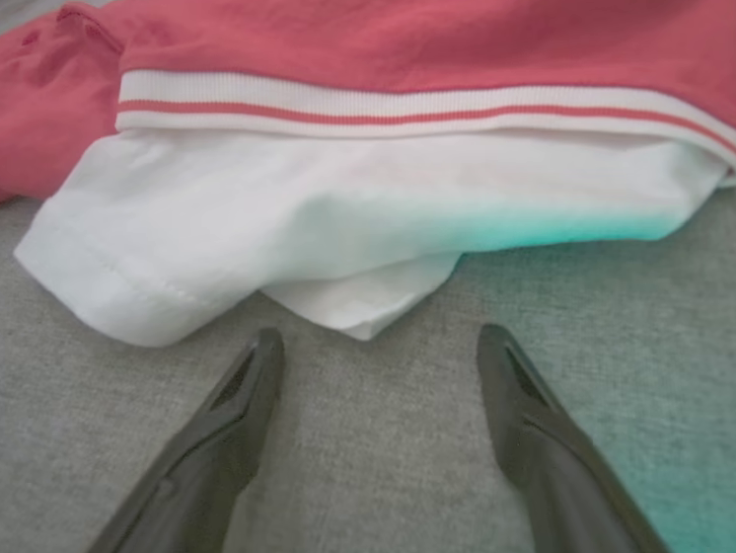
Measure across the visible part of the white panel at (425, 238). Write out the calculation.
Actual size ≈ 15.2 cm
Edge pixels: (22, 238), (657, 238)
Size in the image = 657 - 22 = 635 px
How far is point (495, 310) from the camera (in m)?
0.104
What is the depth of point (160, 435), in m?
0.098
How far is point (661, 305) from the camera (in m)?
0.099
